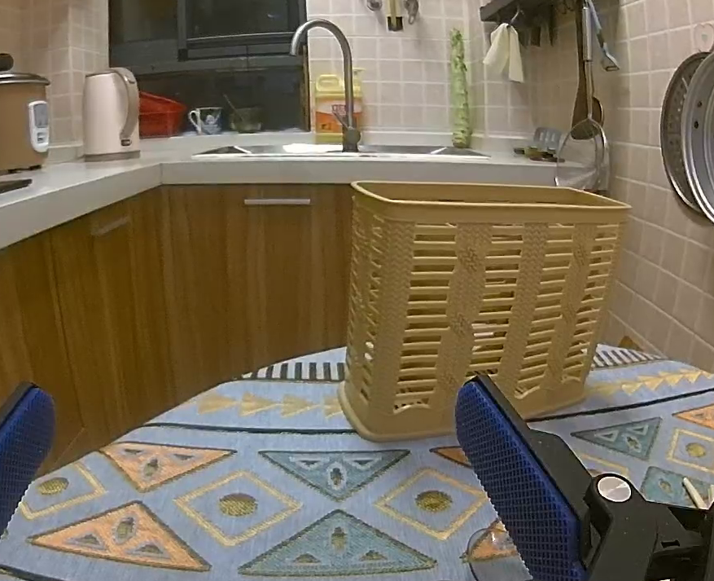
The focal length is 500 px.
Q: How much farther from the camera is point 167,390 than point 501,275?
A: About 886 mm further away.
Q: Is point 456,85 or is point 359,207 the farther one from the camera?
A: I'd go with point 456,85.
Q: What is the true 3D distance from point 501,275 to point 456,85?
A: 1417 mm or so.
Q: Estimate the camera's range to point 326,555.
A: Depth: 210 mm.
Q: How much distance lies between point 133,506 and point 575,242, point to point?
A: About 290 mm apart.
